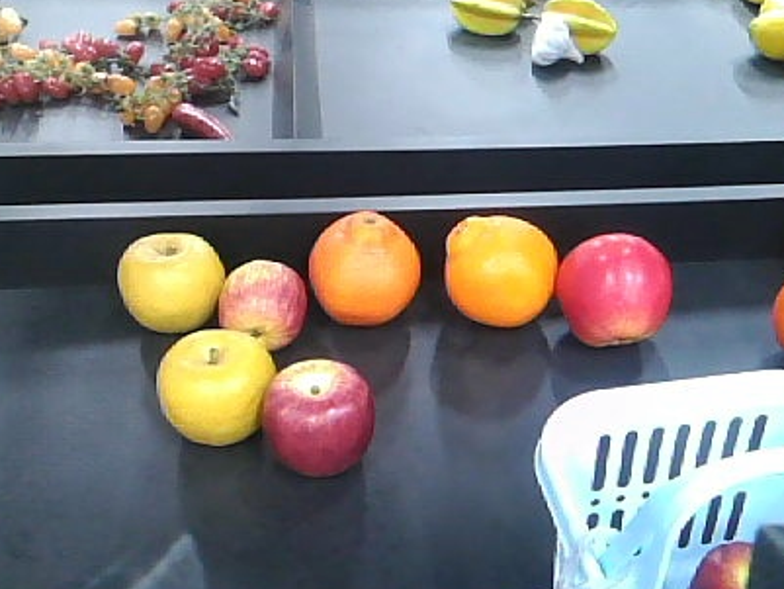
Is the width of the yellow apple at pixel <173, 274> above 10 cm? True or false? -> false
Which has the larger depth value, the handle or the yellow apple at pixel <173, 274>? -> the yellow apple
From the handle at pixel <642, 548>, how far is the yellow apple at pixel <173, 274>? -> 47.4 cm
